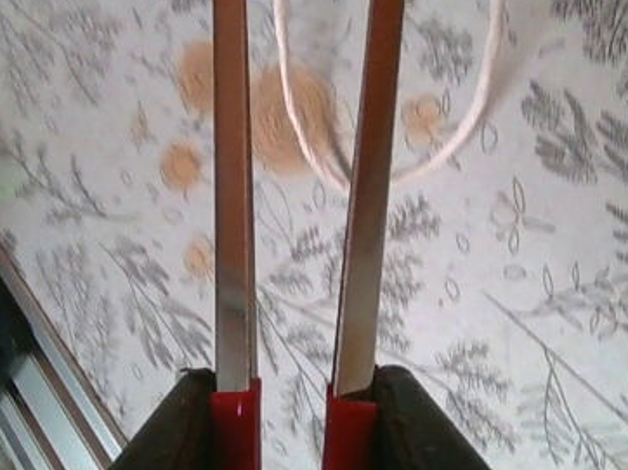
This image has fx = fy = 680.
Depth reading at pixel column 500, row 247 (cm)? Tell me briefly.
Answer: Approximately 21.1cm.
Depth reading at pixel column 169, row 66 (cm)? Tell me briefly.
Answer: Approximately 27.2cm.
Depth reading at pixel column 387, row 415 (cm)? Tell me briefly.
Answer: Approximately 8.0cm.
